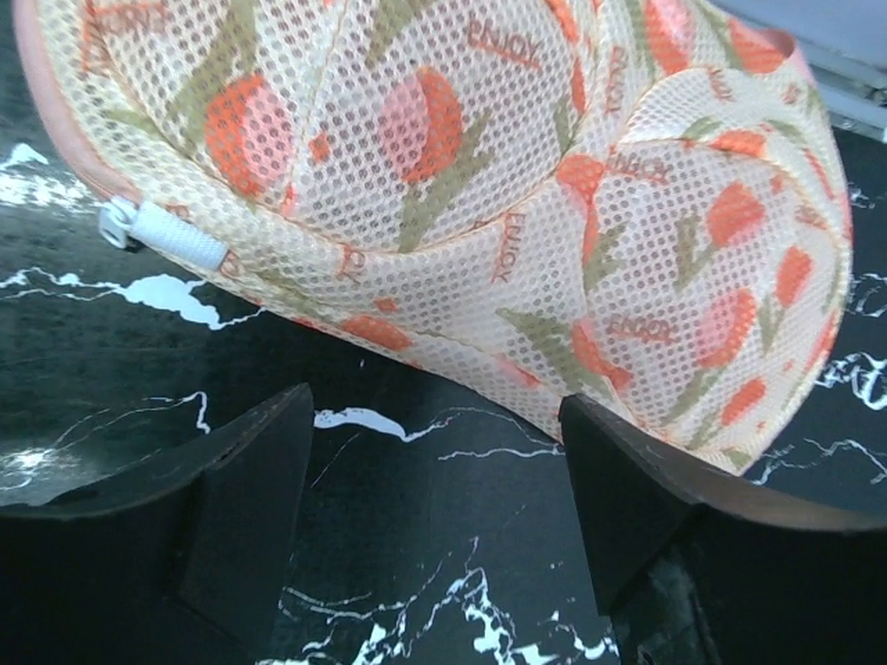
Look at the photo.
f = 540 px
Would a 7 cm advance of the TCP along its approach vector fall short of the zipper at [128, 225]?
No.

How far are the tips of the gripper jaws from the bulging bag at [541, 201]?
2.7 in.

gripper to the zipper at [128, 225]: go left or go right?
Left.

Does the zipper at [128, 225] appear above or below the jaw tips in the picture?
Above.

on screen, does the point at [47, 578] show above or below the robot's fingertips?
Below.

